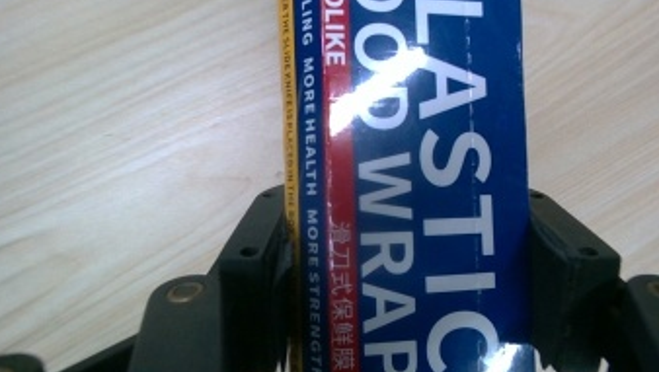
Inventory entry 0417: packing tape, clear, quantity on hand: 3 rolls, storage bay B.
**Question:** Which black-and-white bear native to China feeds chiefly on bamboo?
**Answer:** The giant panda

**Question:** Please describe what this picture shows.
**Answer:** The picture shows a predominantly blue box of plastic food wrap between the black jaws of a gripper, above a pale wood-grain surface.

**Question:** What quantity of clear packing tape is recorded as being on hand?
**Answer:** 3 rolls

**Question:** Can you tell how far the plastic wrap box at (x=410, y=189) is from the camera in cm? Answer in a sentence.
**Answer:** I'd estimate 8.2 centimeters.

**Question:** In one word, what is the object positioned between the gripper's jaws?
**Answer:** Box

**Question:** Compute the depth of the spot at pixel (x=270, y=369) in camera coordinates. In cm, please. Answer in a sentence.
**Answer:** I'd say 7.7 centimeters.

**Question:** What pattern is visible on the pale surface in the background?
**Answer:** The surface displays a light, streaked wood-grain pattern.

